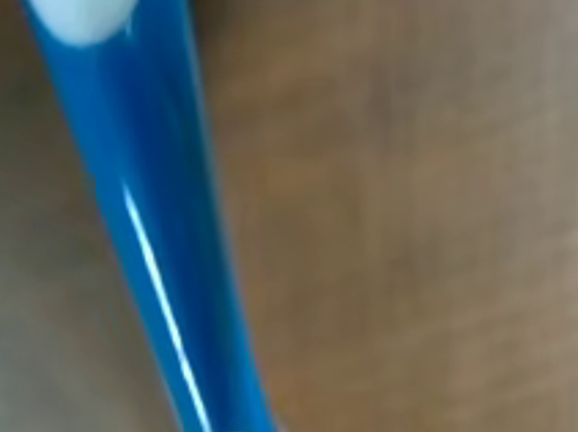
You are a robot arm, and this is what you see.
Say the depth of the spot at <256, 105>. In millimeters, please. No need to be exact.
65
distance from camera to the spot at <327, 203>? In millimeters, please. No need to be exact.
69
Please report the distance between the lens and the spot at <6, 56>. In millimeters, please. No need to be exact.
63
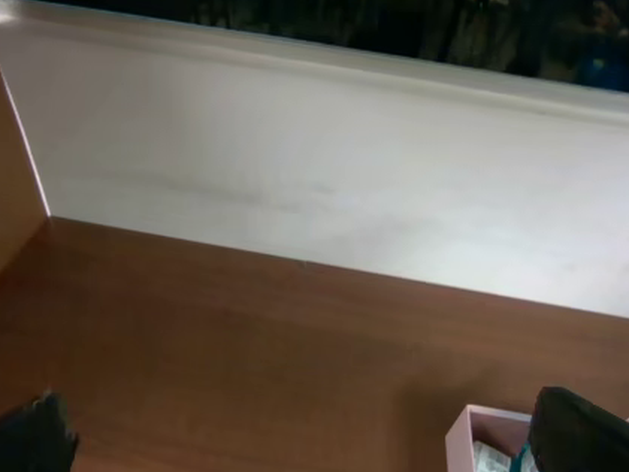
Say the depth of the spot at <504, 260>. In millimeters, please. No need to be exact.
857
distance from camera to the spot at <538, 321>? In millimeters, please. No need to be exact.
870
Please report the distance between the lens and the spot at <254, 327>. In millimeters, please. No need to be exact.
796
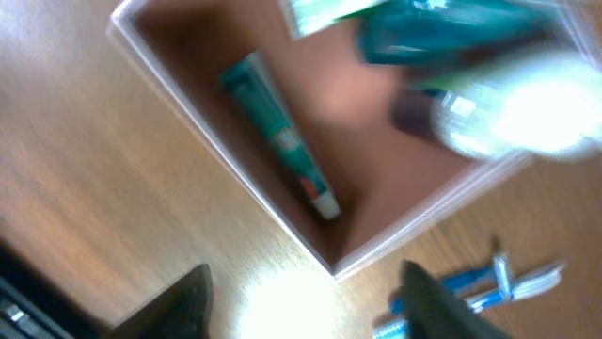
Say the depth of the spot at <201, 234>. In millimeters, please. No need to be exact.
281
distance from camera to the spot at <39, 297>? In millimeters, please. No need to be exact.
286
Please report the distance between the lens and the spot at <261, 279>. In millimeters, please. No need to be exact.
293
